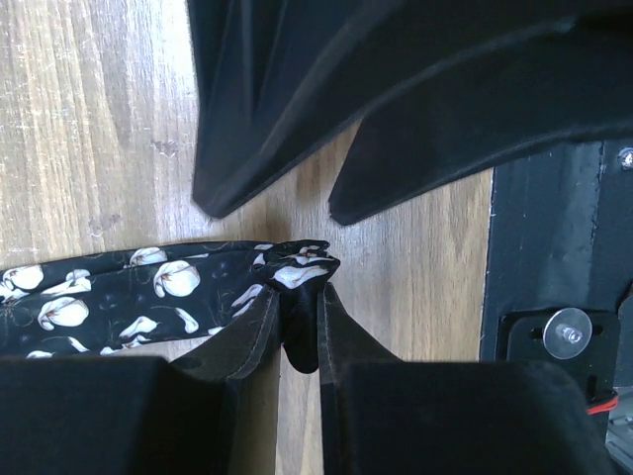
At what distance from the camera does pixel [557, 266] appear? (Unit: millimeters) No need to be exact. Leave out the unit.
=> 214
At what distance from the camera does pixel [271, 437] appear? (Unit: millimeters) No need to be exact. Leave out the unit.
=> 97
At what distance from the camera does pixel [274, 87] appear? (Unit: millimeters) No need to be exact. Leave out the unit.
=> 79
At what distance from the camera does pixel [291, 211] appear? (Unit: millimeters) No need to be exact. Leave out the unit.
=> 187
